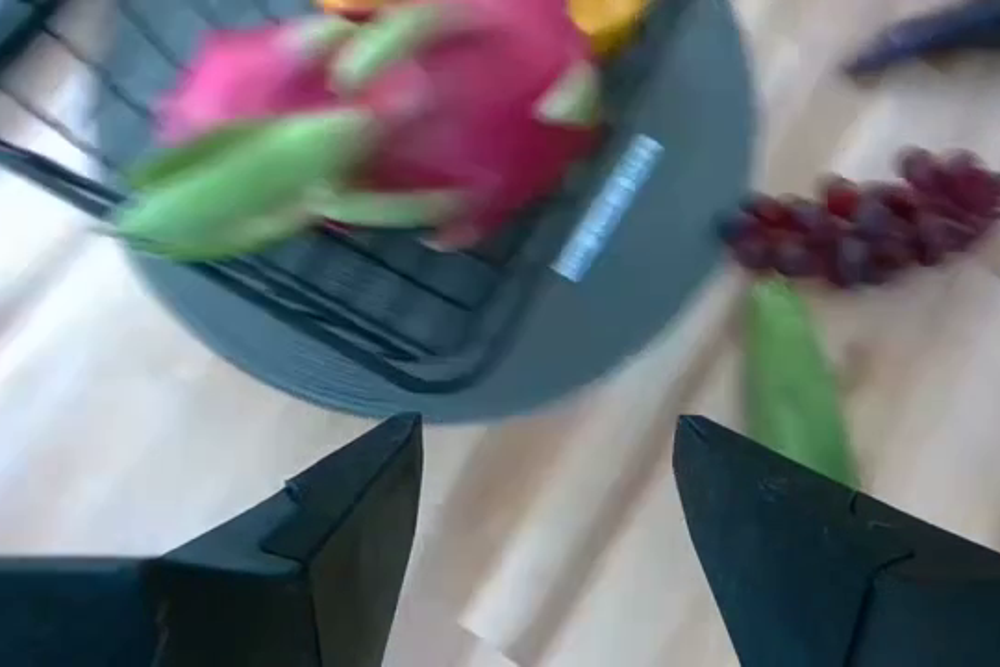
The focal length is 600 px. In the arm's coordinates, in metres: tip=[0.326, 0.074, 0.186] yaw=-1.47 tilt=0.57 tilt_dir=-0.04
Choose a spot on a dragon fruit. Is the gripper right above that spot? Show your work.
Dragon fruit: at (410, 119)
Where the gripper would land: (494, 461)
Gap right in the image ≈ -0.035 m
Gap up in the image ≈ 0.103 m
Image right, in the arm's axes = (cos(yaw), sin(yaw)) = (cos(-1.47), sin(-1.47)) = (0.101, -0.995)
Image up, in the arm's axes = (-sin(yaw), cos(yaw)) = (0.995, 0.101)
Move = gap right * image right + gap up * image up = -0.035 * (0.101, -0.995) + 0.103 * (0.995, 0.101) = (0.099, 0.045) m
Target = tip + move = (0.326, 0.074) + (0.099, 0.045) = (0.425, 0.119) m
Distance to move = sqrt(0.099^2 + 0.045^2) = 0.109 m
Lined up (within 0.02 m)? 0.109 >= 0.02, so no
